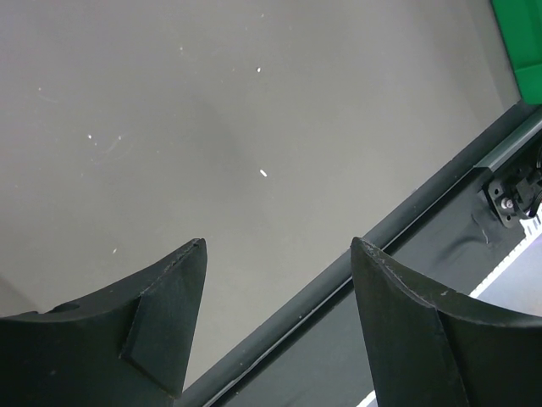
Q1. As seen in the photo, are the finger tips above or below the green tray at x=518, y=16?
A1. In the photo, the finger tips are below the green tray at x=518, y=16.

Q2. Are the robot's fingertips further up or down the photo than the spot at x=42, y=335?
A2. In the photo, the robot's fingertips appear further up.

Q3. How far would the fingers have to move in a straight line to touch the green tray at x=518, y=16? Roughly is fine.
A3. The gap is 38 cm.

